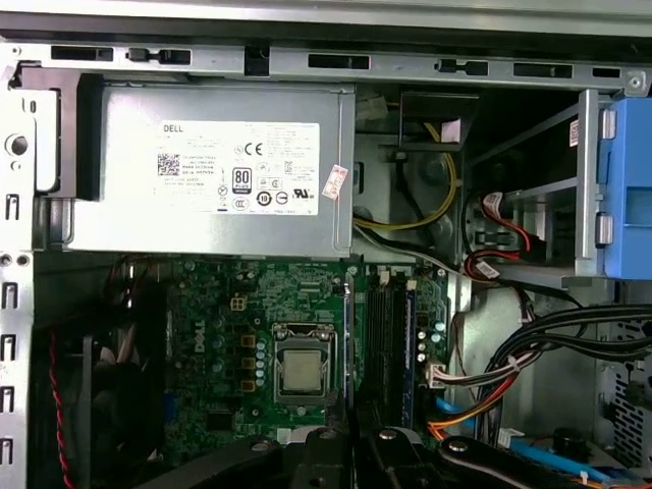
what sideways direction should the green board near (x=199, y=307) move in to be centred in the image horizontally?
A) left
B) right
B
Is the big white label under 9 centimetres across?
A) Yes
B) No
A
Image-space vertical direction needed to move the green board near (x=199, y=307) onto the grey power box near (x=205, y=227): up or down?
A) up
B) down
A
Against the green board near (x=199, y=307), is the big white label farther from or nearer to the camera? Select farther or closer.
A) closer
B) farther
A
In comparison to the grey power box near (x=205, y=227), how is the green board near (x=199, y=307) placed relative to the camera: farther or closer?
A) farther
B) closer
A
